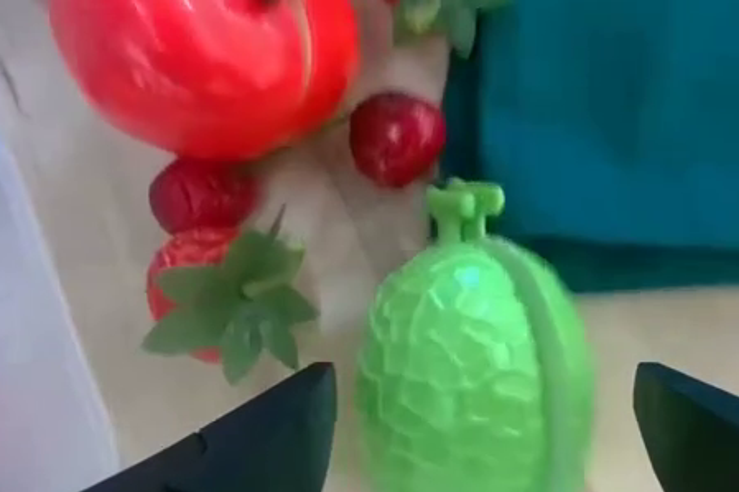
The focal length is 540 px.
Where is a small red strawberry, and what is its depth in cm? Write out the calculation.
Location: (395, 120)
Opposite edges: (351, 140), (445, 140)
Size in the image = 445 - 351 = 94 px
True size ≈ 2.2 cm
Depth = focal length · true size / size in the image = 540 · 2.2 / 94 = 12.6 cm
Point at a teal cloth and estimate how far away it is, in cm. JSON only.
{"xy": [700, 132], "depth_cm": 13.0}
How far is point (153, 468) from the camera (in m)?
0.063
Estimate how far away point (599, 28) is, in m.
0.130
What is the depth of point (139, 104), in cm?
10.1
